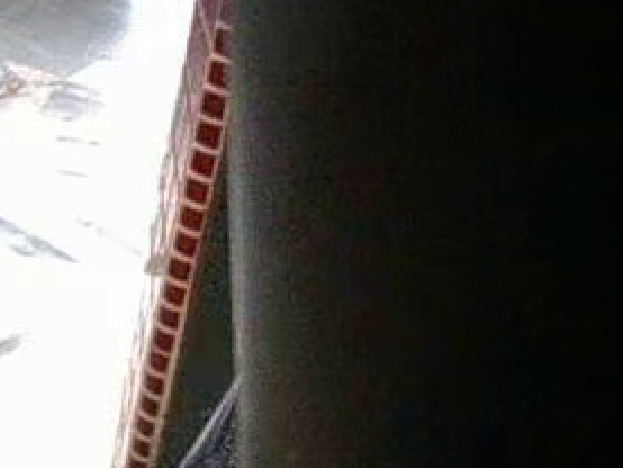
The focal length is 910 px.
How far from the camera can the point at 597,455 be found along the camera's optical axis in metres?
0.07

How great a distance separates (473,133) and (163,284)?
53.2 cm

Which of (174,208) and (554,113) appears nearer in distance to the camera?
(554,113)

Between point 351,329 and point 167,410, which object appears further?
point 167,410

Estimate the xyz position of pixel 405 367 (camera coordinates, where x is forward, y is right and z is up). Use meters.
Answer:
(0.072, 0.008, -0.010)

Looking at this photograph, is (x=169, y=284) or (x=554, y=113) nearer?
(x=554, y=113)

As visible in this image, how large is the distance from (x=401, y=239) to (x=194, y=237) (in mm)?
499

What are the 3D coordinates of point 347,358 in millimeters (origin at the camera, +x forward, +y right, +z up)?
(76, 3, -10)

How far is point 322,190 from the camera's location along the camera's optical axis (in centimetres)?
7.5

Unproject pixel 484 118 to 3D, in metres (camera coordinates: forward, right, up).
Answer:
(0.065, 0.012, 0.008)

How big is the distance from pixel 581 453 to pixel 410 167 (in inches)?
0.99

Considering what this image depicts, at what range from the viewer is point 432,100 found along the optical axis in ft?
0.22

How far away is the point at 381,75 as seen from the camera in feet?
0.22

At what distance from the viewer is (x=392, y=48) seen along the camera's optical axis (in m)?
0.07

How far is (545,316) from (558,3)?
22 mm

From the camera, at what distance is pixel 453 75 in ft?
0.21

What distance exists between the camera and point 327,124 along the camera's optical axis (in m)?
0.07

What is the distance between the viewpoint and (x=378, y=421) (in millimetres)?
74

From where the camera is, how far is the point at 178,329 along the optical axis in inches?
23.70
